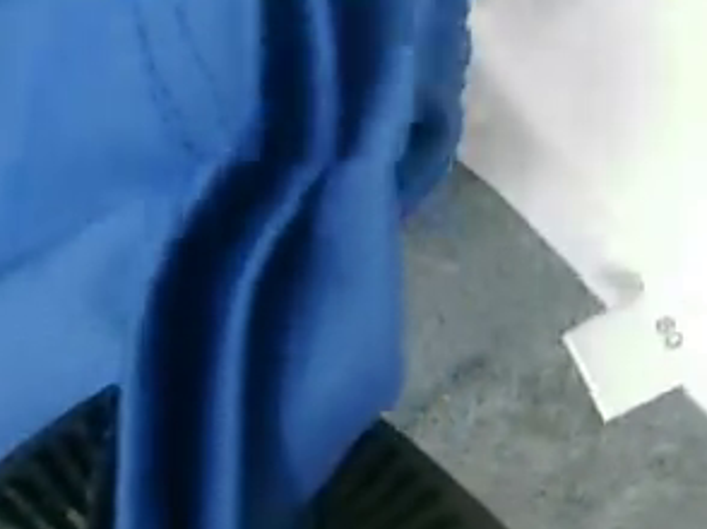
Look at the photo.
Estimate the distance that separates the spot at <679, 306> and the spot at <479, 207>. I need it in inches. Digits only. 1.3
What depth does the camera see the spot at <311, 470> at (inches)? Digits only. 4.6
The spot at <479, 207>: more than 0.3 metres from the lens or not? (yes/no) no
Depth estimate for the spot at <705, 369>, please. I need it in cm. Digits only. 17.5
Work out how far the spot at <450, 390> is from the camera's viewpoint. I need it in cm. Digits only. 18.3
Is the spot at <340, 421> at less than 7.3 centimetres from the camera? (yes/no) no
